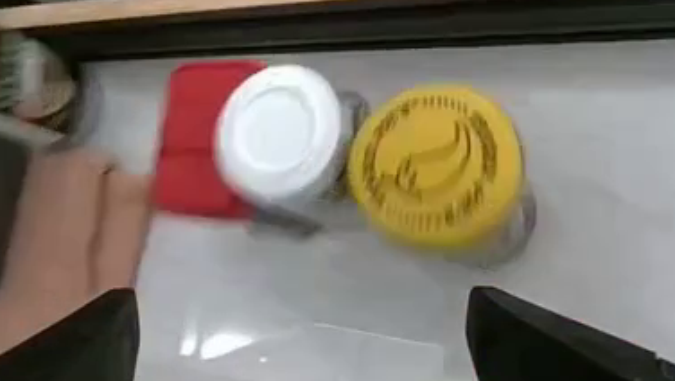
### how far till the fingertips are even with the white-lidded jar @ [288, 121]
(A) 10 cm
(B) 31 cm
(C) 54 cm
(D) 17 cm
(A)

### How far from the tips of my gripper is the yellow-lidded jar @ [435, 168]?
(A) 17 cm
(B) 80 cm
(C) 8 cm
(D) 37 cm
(C)

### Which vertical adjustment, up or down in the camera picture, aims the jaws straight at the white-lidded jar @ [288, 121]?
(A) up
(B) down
(A)

